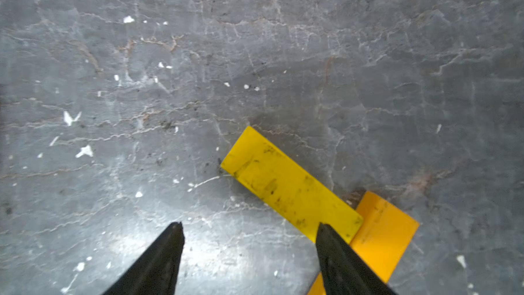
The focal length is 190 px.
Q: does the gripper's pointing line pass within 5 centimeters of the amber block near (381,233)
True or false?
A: False.
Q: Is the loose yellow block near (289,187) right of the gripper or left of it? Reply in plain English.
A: Looks like right.
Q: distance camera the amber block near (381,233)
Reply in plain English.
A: Close to 12 centimeters.
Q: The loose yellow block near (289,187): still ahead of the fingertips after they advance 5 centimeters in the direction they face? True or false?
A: False.
